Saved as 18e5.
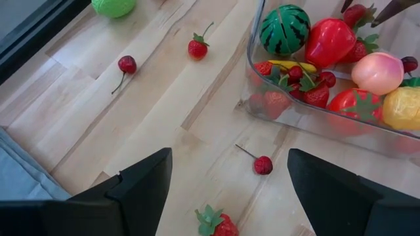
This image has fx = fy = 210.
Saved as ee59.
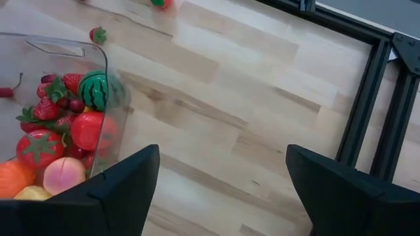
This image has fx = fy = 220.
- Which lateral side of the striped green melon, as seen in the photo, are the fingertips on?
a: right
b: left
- a
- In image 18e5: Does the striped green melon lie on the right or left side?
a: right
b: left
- a
